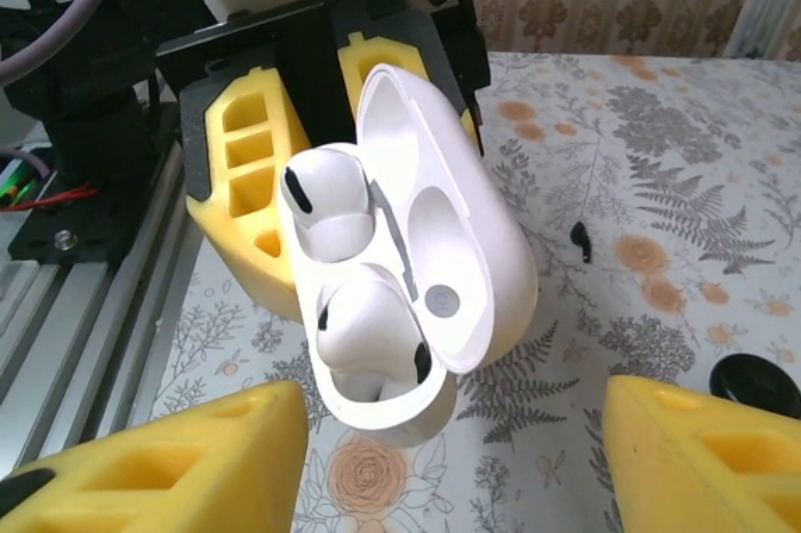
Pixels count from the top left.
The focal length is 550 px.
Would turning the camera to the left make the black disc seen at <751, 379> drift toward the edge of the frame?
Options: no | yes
yes
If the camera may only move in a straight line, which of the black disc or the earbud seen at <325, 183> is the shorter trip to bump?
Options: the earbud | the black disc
the earbud
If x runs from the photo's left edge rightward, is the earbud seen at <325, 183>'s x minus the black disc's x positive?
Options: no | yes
no
